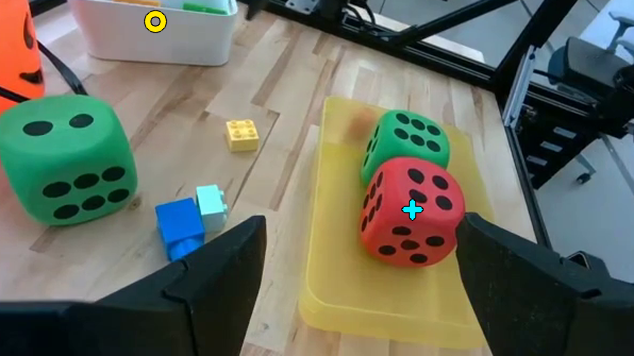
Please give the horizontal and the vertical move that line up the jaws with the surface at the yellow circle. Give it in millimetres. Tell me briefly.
About 225mm left and 82mm up.
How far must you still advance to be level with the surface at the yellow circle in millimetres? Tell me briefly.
About 364mm.
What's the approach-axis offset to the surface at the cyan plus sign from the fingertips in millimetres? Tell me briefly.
Something like 172mm.
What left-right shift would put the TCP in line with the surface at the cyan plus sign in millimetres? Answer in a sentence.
It comes to 62mm right.
